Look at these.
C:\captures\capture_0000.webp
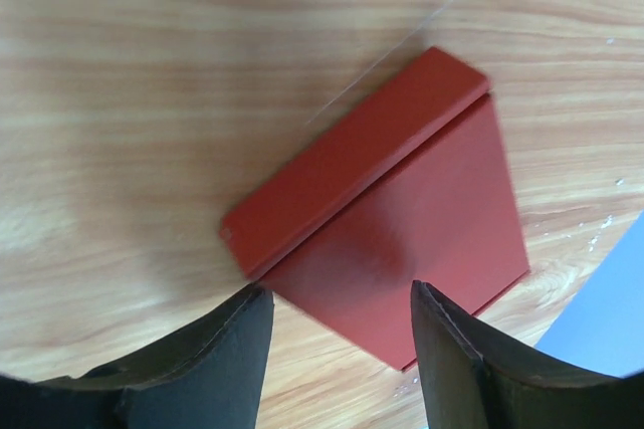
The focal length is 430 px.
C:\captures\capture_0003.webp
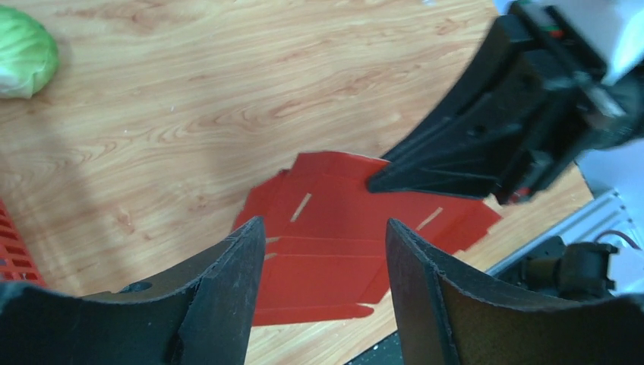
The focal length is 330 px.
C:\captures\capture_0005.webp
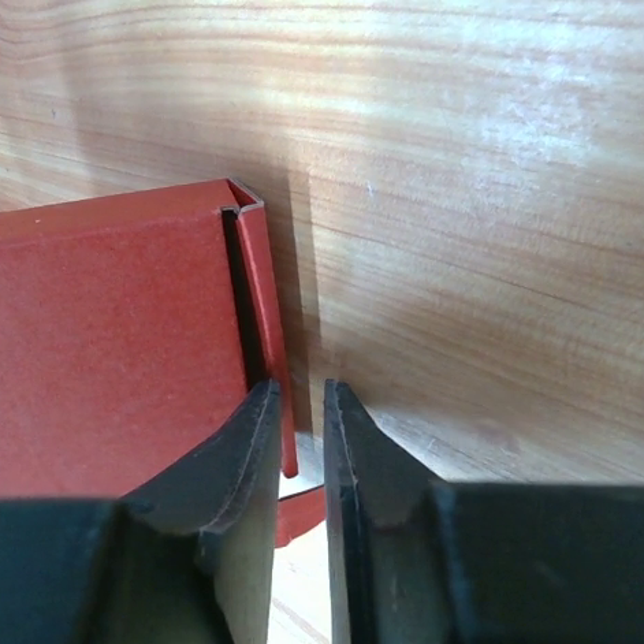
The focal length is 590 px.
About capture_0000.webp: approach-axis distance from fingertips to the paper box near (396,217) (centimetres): 0.6
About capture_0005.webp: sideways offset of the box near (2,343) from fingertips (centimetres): 5.8 left
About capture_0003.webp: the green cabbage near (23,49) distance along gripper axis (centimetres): 24.4
